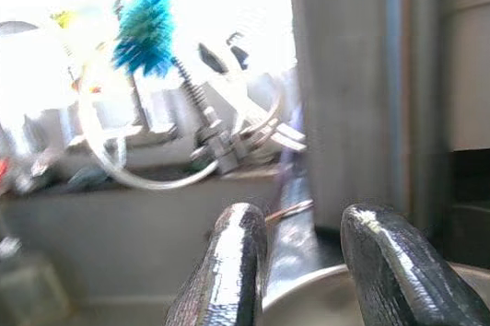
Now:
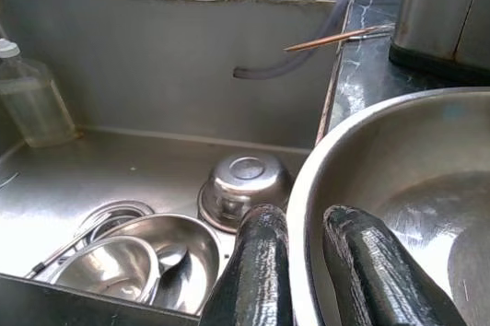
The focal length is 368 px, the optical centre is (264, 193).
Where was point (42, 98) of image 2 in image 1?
[38, 284]
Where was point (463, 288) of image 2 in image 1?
out of view
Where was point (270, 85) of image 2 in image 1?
hidden
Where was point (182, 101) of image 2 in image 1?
[164, 266]
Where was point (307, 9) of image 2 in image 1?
[256, 181]
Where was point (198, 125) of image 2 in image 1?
[181, 284]
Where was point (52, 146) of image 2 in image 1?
out of view
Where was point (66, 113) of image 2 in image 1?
[60, 292]
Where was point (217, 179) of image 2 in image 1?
out of view
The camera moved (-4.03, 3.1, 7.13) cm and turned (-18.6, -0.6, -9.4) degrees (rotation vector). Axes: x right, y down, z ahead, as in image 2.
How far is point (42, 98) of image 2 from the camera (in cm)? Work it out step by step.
Match in image 1: (38, 284)
Lens distortion: small
Corrected for the turn = (38, 284) rotated by (18.6, 0.6, 9.4) degrees = (44, 126)
Shift in y = 126 - 98 = 28 px
Pixels from centre = 126 - 193 = -67 px
Depth = (focal length · move down - pixels from centre · move ahead) / shift = (368 · 3.1 - (-67) · 7.13) / 28 = (1140.8 - (-477.71)) / 28 = 1618.51 / 28 = 57.8 cm
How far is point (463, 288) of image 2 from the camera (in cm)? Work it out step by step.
Match in image 1: out of view, so can't triangulate
Depth by eye ≈ 13.2 cm
